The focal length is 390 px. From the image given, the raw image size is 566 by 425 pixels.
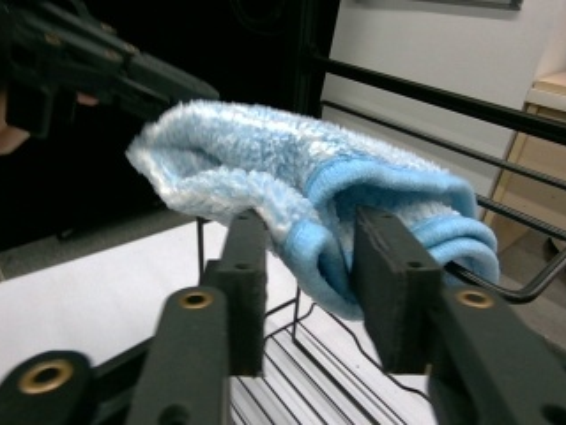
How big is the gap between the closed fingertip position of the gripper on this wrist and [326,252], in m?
0.018

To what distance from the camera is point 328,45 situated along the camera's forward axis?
4.386 feet

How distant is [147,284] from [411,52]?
1.270 m

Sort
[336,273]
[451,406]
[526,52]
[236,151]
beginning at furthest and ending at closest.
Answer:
[526,52] → [236,151] → [336,273] → [451,406]

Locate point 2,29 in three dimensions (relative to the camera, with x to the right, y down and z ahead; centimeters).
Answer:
(-10.2, -6.6, 13.7)

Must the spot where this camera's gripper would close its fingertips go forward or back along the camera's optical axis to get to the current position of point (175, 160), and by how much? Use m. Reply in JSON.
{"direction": "forward", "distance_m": 0.052}

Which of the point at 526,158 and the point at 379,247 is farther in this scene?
the point at 526,158

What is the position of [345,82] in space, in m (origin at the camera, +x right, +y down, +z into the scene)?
(0.271, -0.562, 1.664)

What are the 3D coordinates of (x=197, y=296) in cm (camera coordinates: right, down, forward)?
(-1.5, 1.5, 6.9)

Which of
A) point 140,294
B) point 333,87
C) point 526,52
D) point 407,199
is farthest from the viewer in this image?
point 333,87

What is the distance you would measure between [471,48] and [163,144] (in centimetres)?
132.5

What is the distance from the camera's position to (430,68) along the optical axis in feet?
4.380

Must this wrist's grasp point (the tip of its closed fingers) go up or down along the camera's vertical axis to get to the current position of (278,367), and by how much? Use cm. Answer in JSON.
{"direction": "down", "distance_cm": 15.2}

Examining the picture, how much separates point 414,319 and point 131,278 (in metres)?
0.478

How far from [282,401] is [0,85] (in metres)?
0.329

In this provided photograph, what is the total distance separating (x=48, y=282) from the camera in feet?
1.552

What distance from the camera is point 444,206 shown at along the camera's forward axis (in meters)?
0.123

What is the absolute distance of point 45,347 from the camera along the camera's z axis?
1.288 feet

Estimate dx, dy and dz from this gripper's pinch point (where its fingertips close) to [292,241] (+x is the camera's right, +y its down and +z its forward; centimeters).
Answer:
(-0.5, 0.1, -1.5)

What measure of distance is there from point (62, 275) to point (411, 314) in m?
0.518

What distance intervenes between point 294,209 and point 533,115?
1.006 meters

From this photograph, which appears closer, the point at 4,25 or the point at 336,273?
the point at 336,273

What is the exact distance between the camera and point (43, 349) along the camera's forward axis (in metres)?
0.391

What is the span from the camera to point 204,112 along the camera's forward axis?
6.31 inches

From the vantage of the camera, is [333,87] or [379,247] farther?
[333,87]

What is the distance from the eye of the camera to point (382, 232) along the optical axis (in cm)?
8.6

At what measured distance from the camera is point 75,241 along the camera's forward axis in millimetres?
1508
